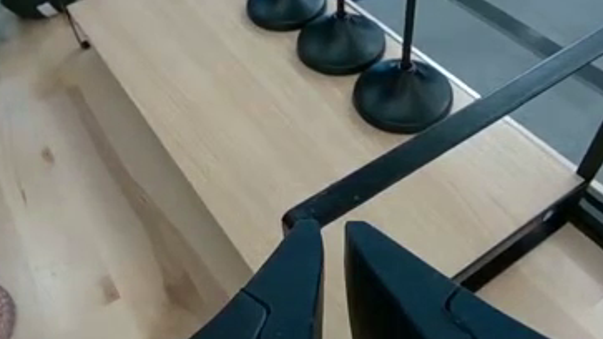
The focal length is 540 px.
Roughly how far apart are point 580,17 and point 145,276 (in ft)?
6.222

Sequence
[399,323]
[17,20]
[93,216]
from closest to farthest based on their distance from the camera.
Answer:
[399,323], [93,216], [17,20]

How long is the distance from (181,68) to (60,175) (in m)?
0.125

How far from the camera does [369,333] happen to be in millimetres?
86

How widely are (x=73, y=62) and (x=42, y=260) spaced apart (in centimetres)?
21.7

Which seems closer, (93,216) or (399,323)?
(399,323)

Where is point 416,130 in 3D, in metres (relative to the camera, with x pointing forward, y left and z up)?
(0.360, -0.075, 0.026)

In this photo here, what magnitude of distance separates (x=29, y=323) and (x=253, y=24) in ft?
0.910

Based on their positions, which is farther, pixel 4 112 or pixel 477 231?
pixel 4 112

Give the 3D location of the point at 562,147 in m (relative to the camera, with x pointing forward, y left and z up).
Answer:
(1.478, -0.705, 0.061)

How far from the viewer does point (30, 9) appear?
1.763ft

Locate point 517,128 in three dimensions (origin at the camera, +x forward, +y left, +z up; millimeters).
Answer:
(360, -142, 27)

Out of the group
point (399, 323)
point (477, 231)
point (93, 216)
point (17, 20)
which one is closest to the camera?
point (399, 323)

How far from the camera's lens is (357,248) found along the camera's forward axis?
92 millimetres

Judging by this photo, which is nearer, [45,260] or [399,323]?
[399,323]

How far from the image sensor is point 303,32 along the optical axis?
16.77 inches

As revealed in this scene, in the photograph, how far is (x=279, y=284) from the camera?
0.077m

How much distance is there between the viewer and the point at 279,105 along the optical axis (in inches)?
15.25

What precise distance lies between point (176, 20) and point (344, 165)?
0.700 ft

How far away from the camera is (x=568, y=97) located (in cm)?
159.4

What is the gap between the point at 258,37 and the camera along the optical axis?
439 mm

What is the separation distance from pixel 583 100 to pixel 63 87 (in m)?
1.510

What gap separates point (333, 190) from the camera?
6.56 inches
